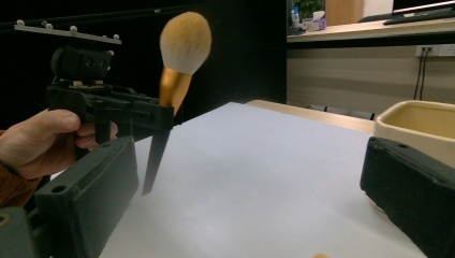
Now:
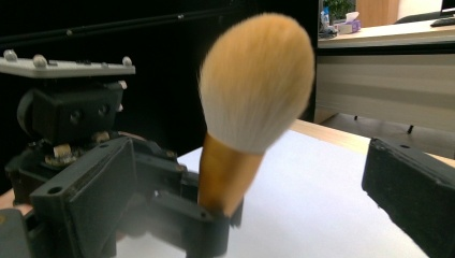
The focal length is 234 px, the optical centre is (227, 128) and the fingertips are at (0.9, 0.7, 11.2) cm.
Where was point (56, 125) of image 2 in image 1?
[79, 64]
